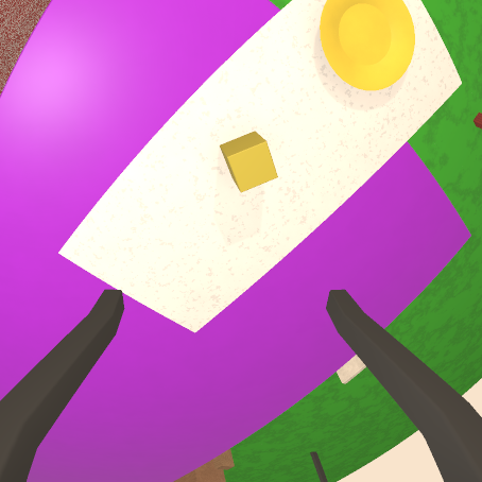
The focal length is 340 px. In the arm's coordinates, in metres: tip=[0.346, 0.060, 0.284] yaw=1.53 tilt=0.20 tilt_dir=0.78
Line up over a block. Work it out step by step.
Block: at (248, 160)
Where the gripper would land: (174, 125)
Offset right in the image ≈ 0.077 m
Offset up in the image ≈ -0.031 m
Image right, in the arm's axes = (cos(yaw), sin(yaw)) = (cos(1.53), sin(1.53)) = (0.041, 0.999)
Image up, in the arm's axes = (-sin(yaw), cos(yaw)) = (-0.999, 0.041)
Move = offset right × image right + offset up × image up = 0.077 × (0.041, 0.999) + (-0.031) × (-0.999, 0.041) = (0.034, 0.076) m
Target = tip + move = (0.346, 0.060) + (0.034, 0.076) = (0.380, 0.136) m
Distance to move = √(0.034² + 0.076²) = 0.083 m
Lined up before moving (within 0.02 m)? 0.083 ≥ 0.02, so no
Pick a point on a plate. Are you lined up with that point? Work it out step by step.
Plate: at (367, 34)
Where the gripper would land: (174, 125)
Offset right in the image ≈ 0.239 m
Offset up in the image ≈ 0.129 m
Image right, in the arm's axes = (cos(yaw), sin(yaw)) = (cos(1.53), sin(1.53)) = (0.041, 0.999)
Image up, in the arm's axes = (-sin(yaw), cos(yaw)) = (-0.999, 0.041)
Move = offset right × image right + offset up × image up = 0.239 × (0.041, 0.999) + 0.129 × (-0.999, 0.041) = (-0.119, 0.244) m
Target = tip + move = (0.346, 0.060) + (-0.119, 0.244) = (0.227, 0.304) m
Distance to move = √((-0.119)² + 0.244²) = 0.271 m
Lined up (within 0.02 m)? 0.271 ≥ 0.02, so no
